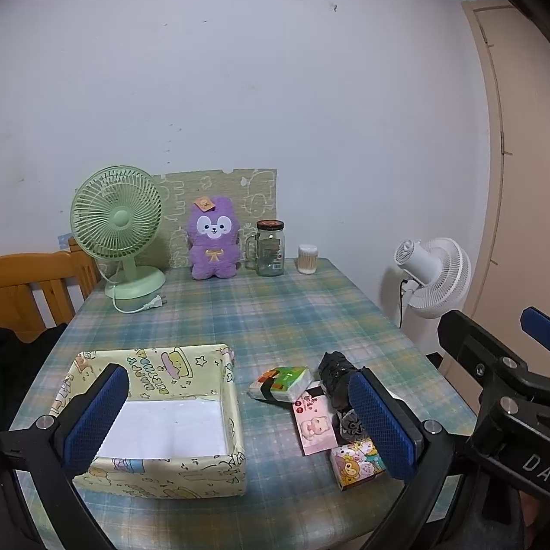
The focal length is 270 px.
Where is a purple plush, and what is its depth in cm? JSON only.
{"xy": [213, 243], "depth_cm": 68.1}
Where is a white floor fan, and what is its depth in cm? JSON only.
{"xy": [431, 278], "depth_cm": 70.0}
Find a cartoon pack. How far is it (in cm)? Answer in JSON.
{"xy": [358, 464], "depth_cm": 22.2}
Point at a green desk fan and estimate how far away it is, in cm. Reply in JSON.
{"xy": [120, 234], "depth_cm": 52.6}
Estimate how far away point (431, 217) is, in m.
0.823
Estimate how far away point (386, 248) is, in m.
0.862
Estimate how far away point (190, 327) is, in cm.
51.9
